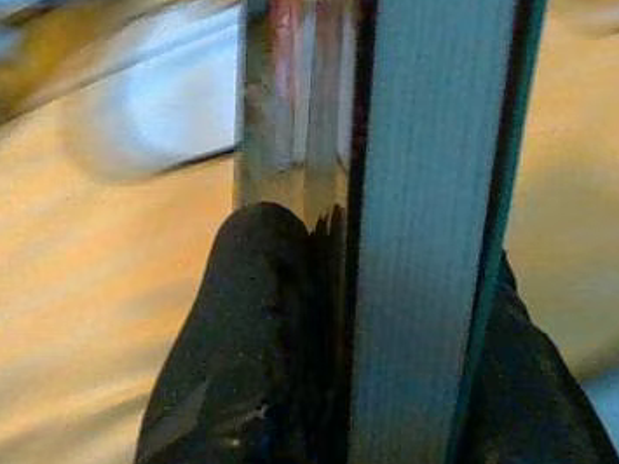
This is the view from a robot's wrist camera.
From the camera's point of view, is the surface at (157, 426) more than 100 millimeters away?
no
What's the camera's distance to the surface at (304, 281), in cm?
Looks like 7.5 centimeters.
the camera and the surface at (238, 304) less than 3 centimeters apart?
no
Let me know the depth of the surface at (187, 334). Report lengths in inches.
Close to 2.9 inches.
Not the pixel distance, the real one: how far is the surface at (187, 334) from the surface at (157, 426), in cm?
Around 1.1 centimeters.
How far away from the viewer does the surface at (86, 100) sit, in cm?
The camera is 31.5 centimeters from the surface at (86, 100).
